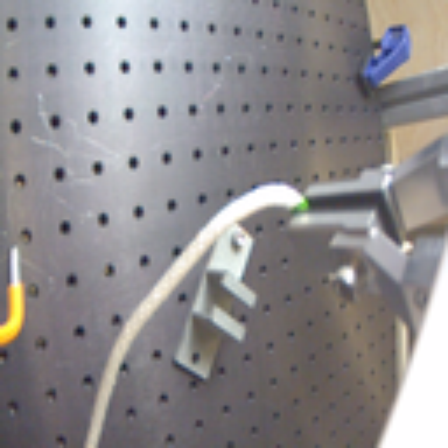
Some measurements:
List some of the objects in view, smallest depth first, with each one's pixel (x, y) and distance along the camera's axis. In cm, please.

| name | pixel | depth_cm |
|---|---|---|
| metal bracket | [211, 320] | 23.4 |
| metal bracket | [414, 99] | 38.7 |
| blue clamp | [397, 43] | 39.4 |

